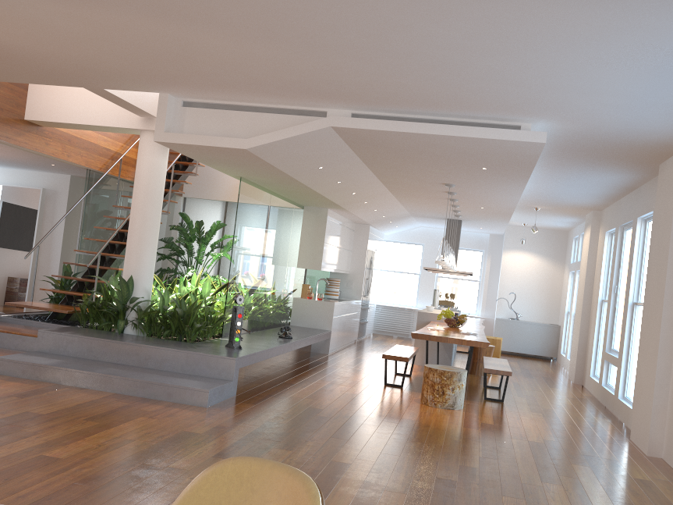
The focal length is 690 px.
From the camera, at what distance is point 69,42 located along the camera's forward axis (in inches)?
199

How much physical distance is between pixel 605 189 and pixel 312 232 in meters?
4.44

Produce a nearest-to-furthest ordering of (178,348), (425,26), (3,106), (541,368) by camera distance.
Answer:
(425,26)
(178,348)
(3,106)
(541,368)

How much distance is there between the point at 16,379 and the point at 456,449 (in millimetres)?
3913

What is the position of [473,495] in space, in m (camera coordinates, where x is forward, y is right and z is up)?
(4.30, 0.86, -1.52)

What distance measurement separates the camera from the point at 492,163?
678cm

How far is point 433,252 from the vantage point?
15597 mm

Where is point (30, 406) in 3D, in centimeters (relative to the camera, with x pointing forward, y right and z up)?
(532, -233, -117)

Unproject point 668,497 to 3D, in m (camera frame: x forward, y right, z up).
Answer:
(4.74, 2.31, -1.70)

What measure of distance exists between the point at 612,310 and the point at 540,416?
2439mm

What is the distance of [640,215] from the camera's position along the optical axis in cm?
791

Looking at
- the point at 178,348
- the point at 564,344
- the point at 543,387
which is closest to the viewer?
the point at 178,348

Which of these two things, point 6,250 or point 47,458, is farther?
point 6,250

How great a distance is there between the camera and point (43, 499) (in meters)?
3.44

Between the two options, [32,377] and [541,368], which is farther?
[541,368]

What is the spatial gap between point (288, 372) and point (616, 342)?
4.22m

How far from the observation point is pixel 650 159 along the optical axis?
6569 millimetres

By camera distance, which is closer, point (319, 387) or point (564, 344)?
point (319, 387)

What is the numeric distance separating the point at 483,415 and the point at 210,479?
553 centimetres

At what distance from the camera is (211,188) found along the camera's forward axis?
11.9 meters

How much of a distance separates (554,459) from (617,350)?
3.73 m

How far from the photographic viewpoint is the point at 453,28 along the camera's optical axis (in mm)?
3845

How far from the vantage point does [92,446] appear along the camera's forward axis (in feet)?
14.6
